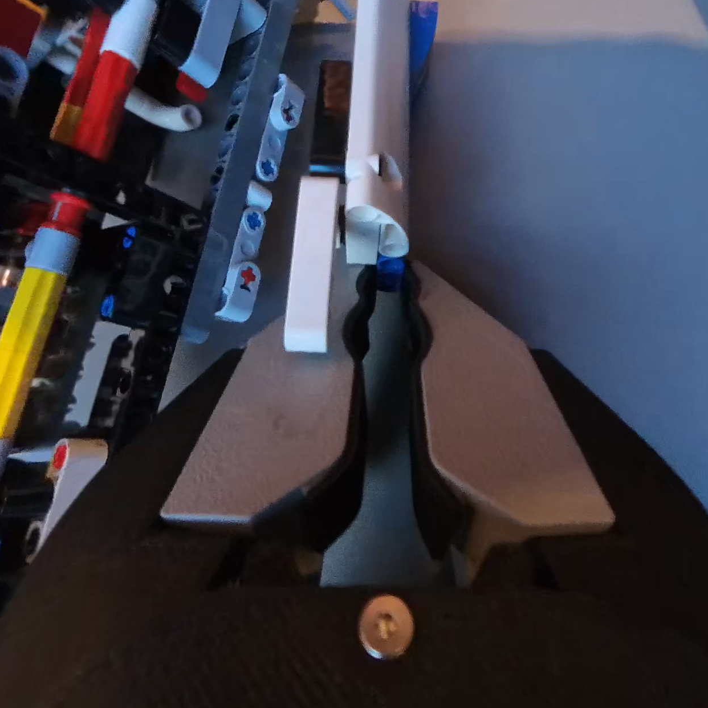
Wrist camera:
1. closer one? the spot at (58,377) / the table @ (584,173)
The spot at (58,377)
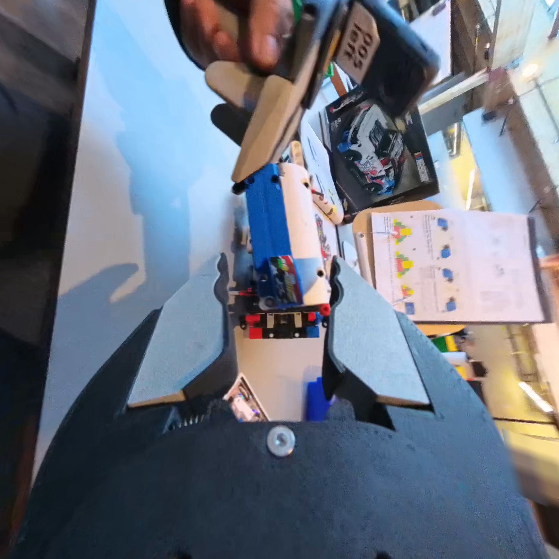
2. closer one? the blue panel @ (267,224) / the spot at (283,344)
The blue panel @ (267,224)
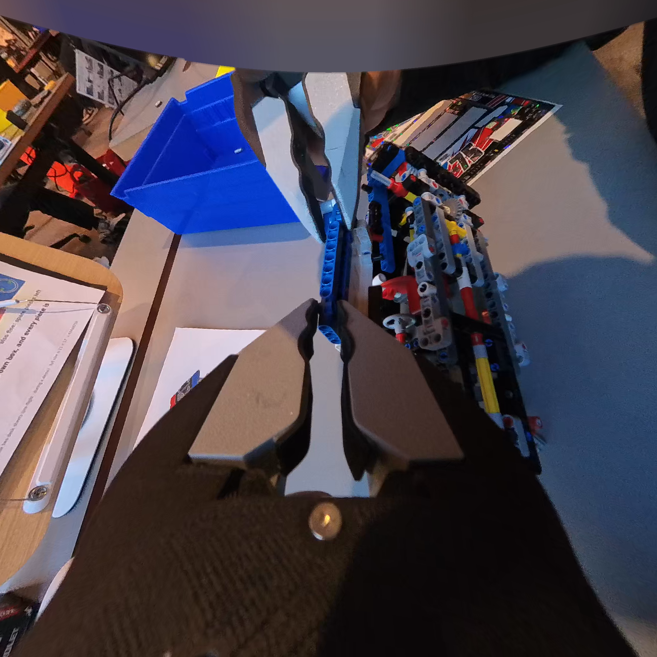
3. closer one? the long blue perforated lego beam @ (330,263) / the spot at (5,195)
The long blue perforated lego beam @ (330,263)
